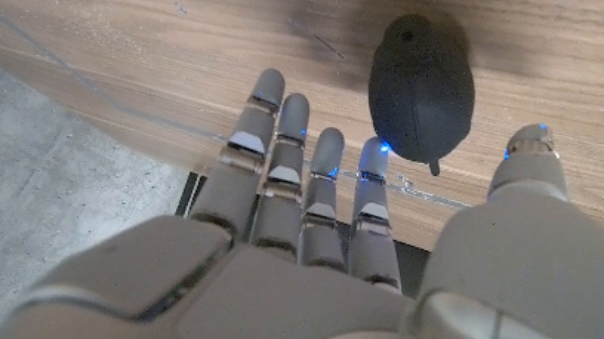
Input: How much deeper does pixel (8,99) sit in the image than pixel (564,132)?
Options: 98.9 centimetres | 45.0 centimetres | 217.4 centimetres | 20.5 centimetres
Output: 45.0 centimetres
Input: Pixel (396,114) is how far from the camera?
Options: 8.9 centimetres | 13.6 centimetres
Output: 13.6 centimetres
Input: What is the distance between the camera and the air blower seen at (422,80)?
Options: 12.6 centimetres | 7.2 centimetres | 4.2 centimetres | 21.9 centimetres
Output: 12.6 centimetres
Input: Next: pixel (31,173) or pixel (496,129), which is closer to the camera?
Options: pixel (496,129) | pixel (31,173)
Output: pixel (496,129)
